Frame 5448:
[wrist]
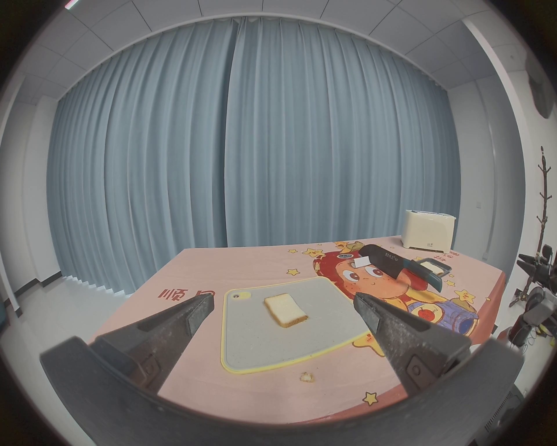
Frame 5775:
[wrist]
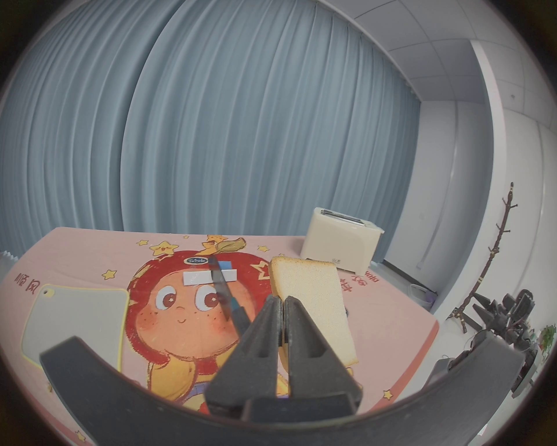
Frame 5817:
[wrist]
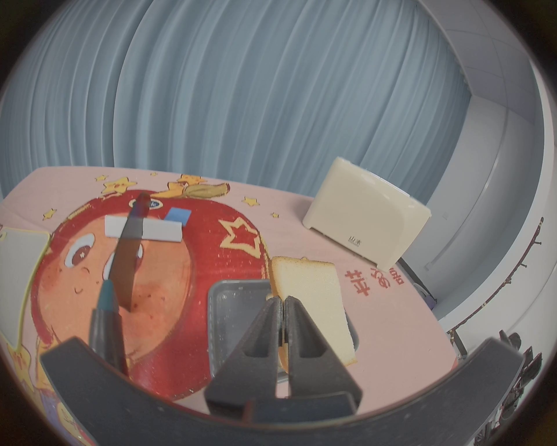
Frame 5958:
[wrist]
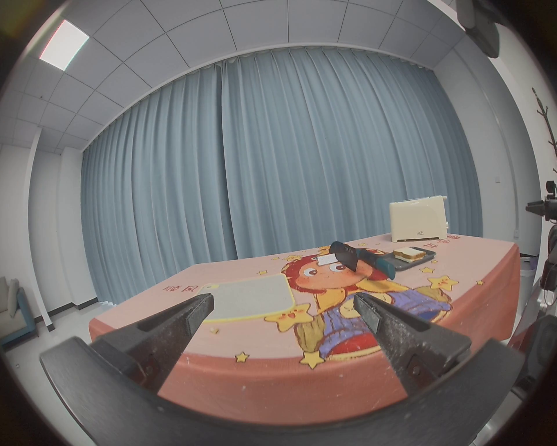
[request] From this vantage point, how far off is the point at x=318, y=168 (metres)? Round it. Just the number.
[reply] 1.19
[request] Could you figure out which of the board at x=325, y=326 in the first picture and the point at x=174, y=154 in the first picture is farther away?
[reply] point at x=174, y=154 in the first picture
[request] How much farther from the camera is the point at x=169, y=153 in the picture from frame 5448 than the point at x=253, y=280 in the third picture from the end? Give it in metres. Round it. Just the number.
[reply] 0.58
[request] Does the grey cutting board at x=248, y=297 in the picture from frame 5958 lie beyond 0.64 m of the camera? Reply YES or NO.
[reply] NO
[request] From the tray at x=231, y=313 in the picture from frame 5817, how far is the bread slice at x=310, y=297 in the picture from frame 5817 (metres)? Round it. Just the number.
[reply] 0.09
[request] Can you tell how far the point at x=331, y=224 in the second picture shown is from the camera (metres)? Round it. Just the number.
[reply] 0.44
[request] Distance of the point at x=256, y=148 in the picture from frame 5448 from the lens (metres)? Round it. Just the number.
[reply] 1.00
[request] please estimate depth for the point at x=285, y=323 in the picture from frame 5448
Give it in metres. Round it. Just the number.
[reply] 0.23
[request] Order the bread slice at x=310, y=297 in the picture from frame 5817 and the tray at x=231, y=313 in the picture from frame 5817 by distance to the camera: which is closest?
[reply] bread slice
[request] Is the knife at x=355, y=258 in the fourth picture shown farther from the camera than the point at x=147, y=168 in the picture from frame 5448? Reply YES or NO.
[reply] NO
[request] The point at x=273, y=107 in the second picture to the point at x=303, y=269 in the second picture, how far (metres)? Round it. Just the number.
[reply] 1.11
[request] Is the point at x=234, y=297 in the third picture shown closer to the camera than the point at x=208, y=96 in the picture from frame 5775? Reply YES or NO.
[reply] YES
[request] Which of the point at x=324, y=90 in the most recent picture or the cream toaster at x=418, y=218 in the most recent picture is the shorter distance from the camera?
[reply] cream toaster at x=418, y=218 in the most recent picture
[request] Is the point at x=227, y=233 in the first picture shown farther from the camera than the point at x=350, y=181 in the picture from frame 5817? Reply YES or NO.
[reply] YES
